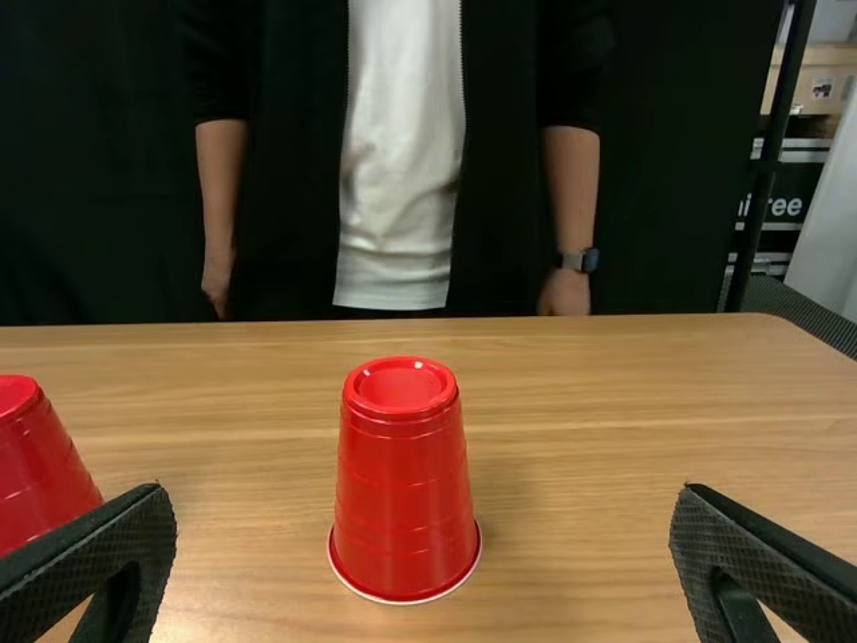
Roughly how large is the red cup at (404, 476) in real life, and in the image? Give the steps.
Physical size ~ 13.6 cm
Edge pixels: (404, 356), (404, 603)
Size in the image = 603 - 356 = 247 px
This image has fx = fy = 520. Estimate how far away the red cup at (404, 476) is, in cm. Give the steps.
Depth = focal length * physical size / size in the image = 520 * 13.6 / 247 = 28.6 cm
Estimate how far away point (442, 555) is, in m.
0.285
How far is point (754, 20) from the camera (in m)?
0.842
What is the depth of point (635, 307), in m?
1.016
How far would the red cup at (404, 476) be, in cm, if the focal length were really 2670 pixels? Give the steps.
Depth = focal length * physical size / size in the image = 2670 * 13.6 / 247 = 147.0 cm
